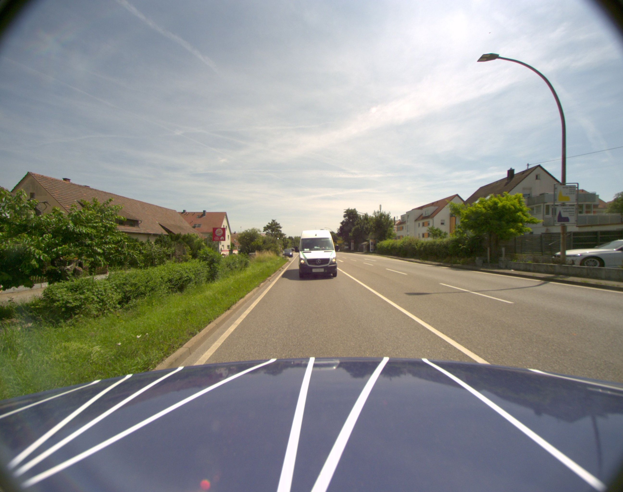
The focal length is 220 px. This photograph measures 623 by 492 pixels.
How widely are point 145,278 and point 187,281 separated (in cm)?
209

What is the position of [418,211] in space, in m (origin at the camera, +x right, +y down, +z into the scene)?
(28.40, -10.01, 58.86)

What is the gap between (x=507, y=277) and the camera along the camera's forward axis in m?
10.1

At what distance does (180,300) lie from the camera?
750 cm

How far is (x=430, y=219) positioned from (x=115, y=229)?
57428mm

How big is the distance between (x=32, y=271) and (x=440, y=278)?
44.9 feet

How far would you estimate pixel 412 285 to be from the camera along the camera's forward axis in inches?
351

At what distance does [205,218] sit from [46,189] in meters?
36.5

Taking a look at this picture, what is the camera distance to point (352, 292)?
26.2ft

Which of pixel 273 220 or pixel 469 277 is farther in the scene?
pixel 273 220

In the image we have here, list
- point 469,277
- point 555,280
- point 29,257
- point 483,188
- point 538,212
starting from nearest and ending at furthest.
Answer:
1. point 29,257
2. point 555,280
3. point 469,277
4. point 538,212
5. point 483,188

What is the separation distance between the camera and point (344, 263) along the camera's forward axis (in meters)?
21.0

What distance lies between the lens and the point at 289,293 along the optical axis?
26.5ft

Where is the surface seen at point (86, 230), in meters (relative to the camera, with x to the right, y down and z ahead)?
(-6.40, -0.52, 6.19)

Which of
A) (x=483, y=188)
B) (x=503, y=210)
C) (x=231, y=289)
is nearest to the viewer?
(x=231, y=289)

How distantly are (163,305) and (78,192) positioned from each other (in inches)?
1291

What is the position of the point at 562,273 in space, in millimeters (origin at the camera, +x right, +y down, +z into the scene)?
(10492, 1064, 9180)

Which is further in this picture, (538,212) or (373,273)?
(538,212)

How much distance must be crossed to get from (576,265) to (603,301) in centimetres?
579

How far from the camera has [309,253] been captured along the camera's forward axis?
11197mm

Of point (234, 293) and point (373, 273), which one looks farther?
point (373, 273)

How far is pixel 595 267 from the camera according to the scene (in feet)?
32.0

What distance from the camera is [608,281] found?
25.5 feet
